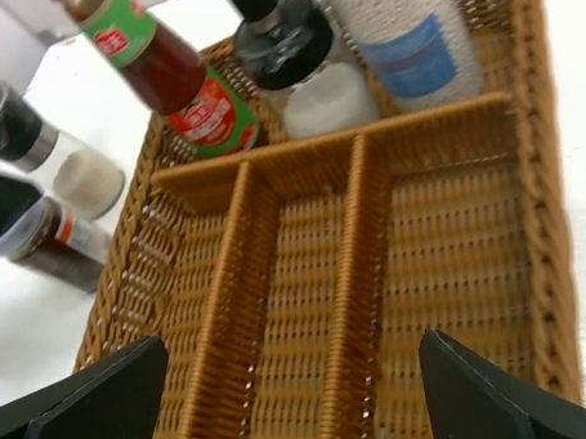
Distance of the brown wicker tray seen at (551, 223) from the gripper fingertips? A rough figure will do. Don't use digits. -> fourteen centimetres
